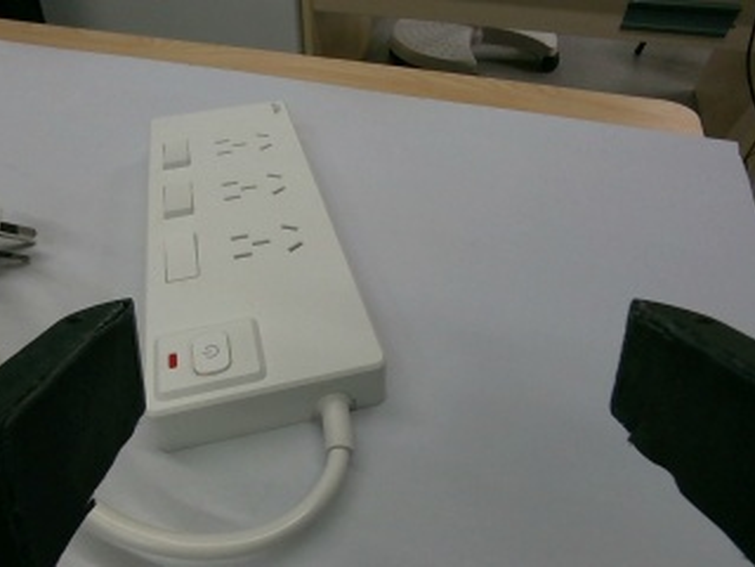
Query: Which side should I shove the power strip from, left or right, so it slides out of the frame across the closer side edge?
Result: right
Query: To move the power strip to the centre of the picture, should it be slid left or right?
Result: right
